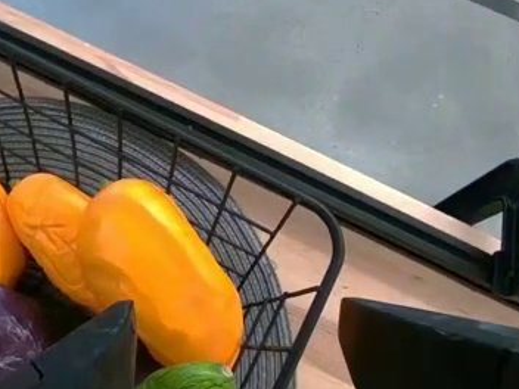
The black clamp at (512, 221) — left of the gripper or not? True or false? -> False
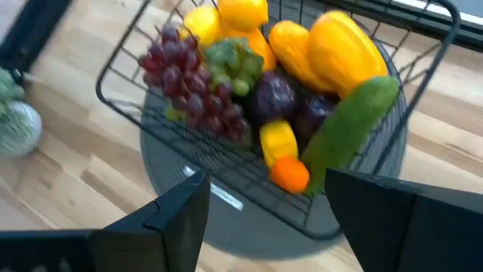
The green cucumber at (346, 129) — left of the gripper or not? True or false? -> False
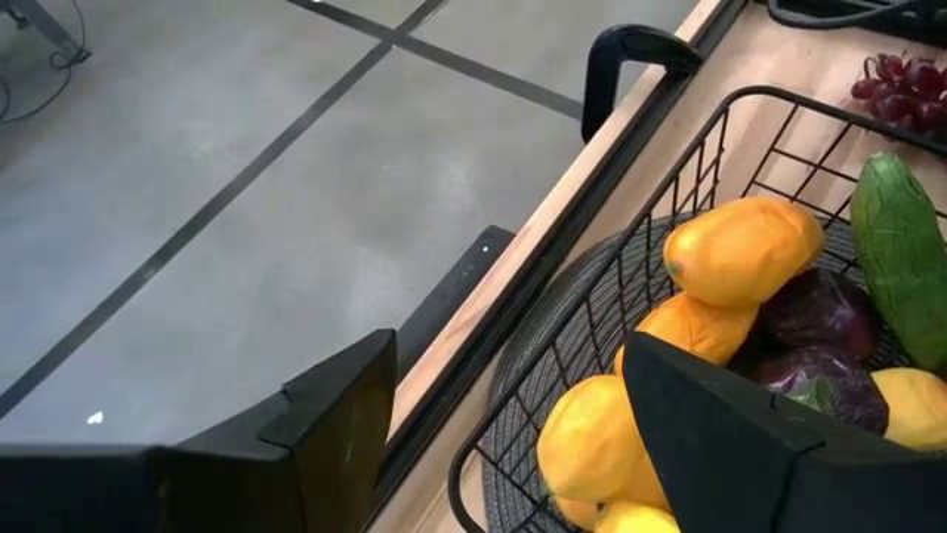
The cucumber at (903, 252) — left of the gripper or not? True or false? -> False
